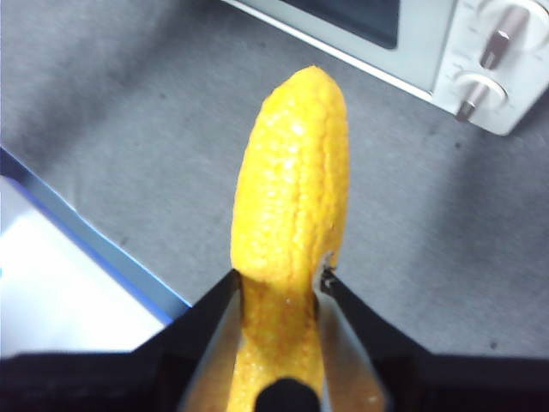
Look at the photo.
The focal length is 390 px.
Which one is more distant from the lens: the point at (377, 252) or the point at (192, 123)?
the point at (192, 123)
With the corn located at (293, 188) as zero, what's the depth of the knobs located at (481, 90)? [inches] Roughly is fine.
approximately 6 in
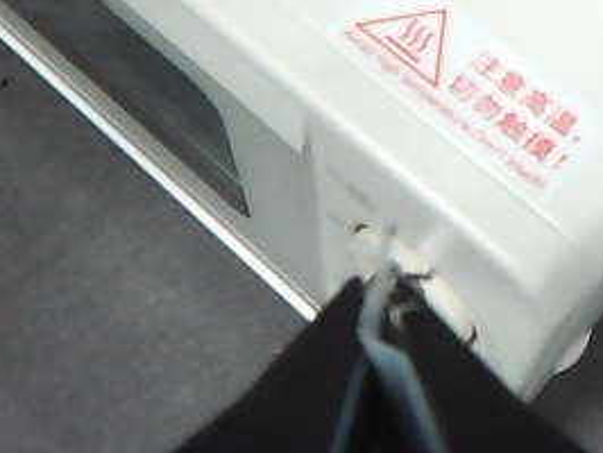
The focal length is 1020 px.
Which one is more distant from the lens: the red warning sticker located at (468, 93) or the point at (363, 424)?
the red warning sticker located at (468, 93)
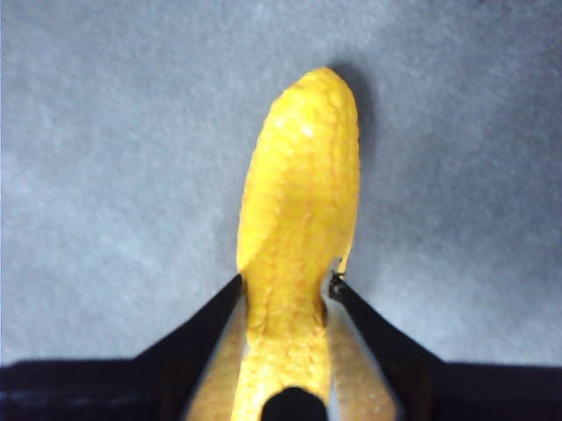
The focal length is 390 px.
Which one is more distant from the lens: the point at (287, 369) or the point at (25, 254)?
the point at (25, 254)
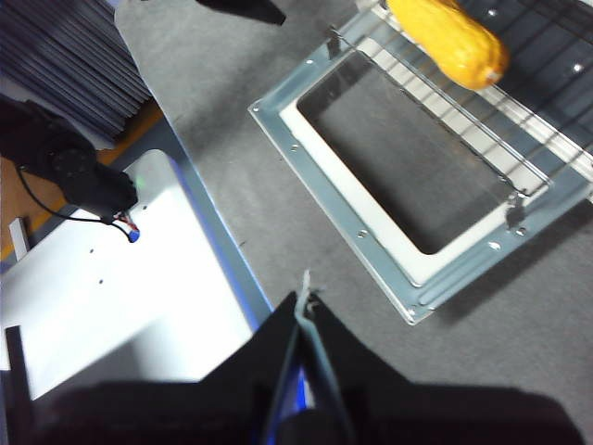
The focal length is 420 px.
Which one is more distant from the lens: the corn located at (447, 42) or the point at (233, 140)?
the point at (233, 140)
